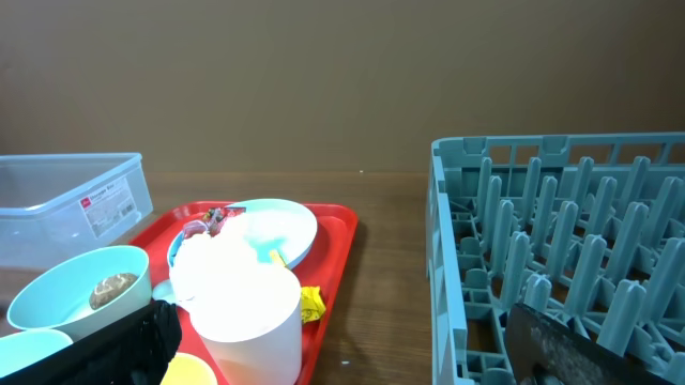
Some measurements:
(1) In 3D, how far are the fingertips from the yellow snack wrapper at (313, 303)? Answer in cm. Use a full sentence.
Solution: Right now, the yellow snack wrapper at (313, 303) is 24.6 centimeters from the gripper tips.
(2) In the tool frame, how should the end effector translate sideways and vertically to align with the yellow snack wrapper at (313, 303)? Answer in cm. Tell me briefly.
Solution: Move 2.6 centimeters to the left and 16.2 centimeters down.
